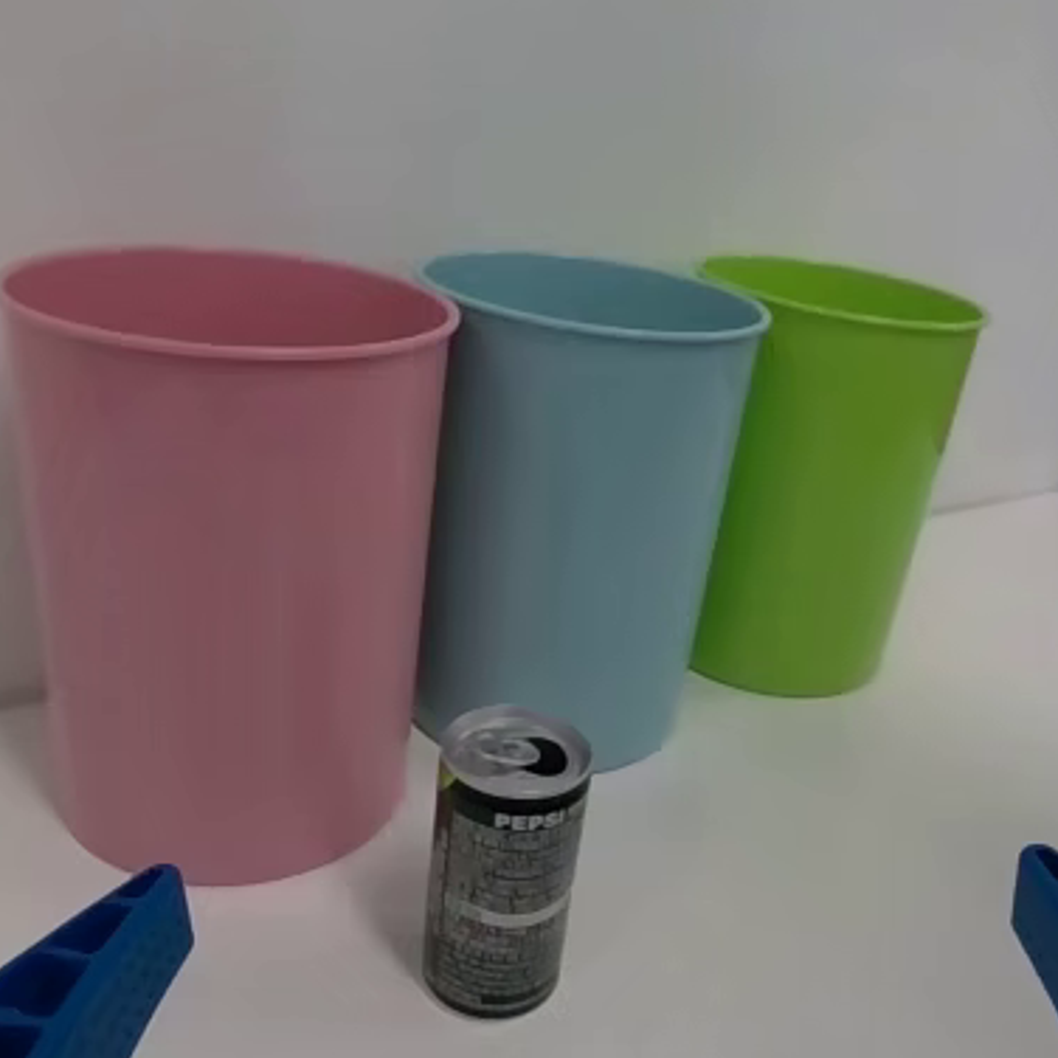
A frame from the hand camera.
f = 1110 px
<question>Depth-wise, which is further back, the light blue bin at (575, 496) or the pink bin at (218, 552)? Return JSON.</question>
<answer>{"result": "light blue bin"}</answer>
